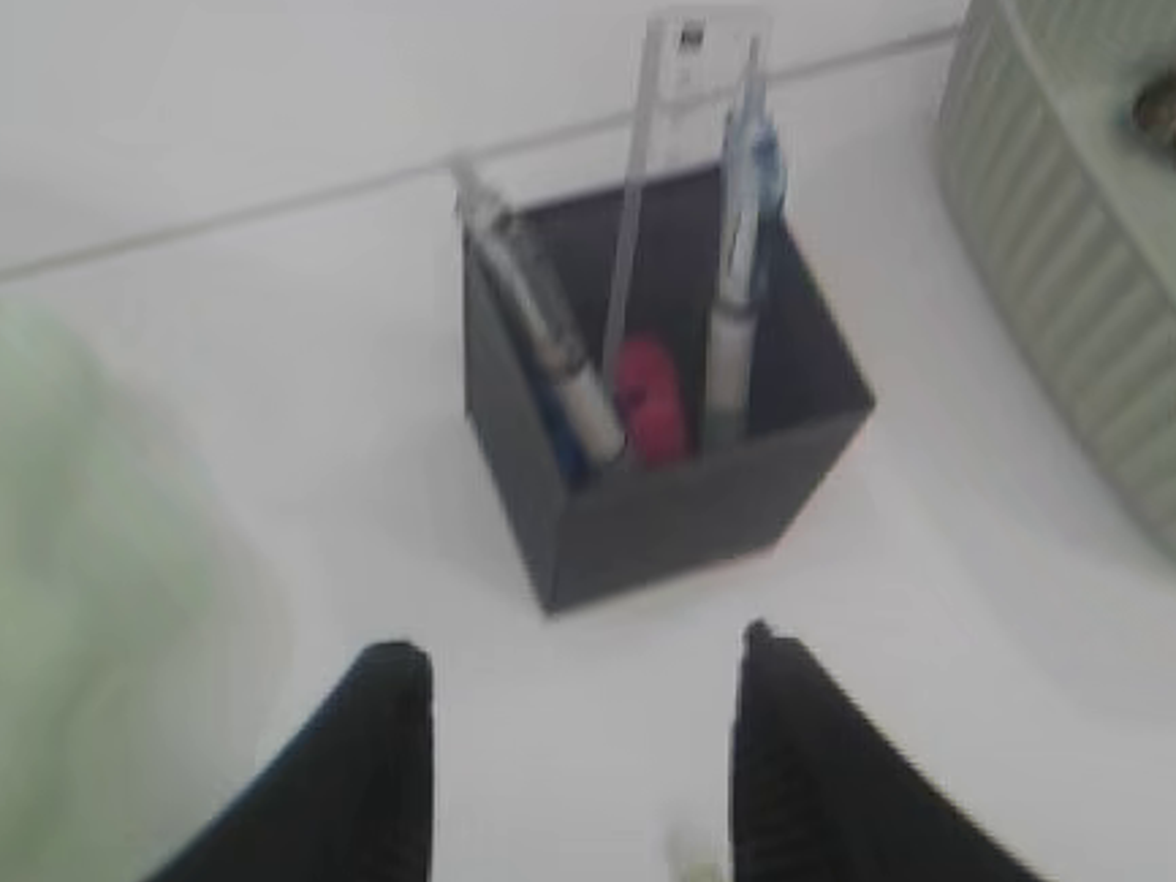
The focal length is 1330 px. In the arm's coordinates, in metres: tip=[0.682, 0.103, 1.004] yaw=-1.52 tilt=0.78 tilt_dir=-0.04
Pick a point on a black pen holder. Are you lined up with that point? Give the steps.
Black pen holder: pixel (604, 535)
Going straight down, the gripper lands at: (493, 880)
Gap right in the image ≈ 0.022 m
Gap up in the image ≈ 0.071 m
Image right, in the arm's axes = (cos(yaw), sin(yaw)) = (cos(-1.52), sin(-1.52)) = (0.051, -0.999)
Image up, in the arm's axes = (-sin(yaw), cos(yaw)) = (0.999, 0.051)
Move = gap right × image right + gap up × image up = 0.022 × (0.051, -0.999) + 0.071 × (0.999, 0.051) = (0.072, -0.018) m
New position = tip + move = (0.682, 0.103) + (0.072, -0.018) = (0.754, 0.085) m
Distance to move = √(0.072² + (-0.018)²) = 0.074 m
Lined up (within 0.02 m)? 0.074 ≥ 0.02, so no
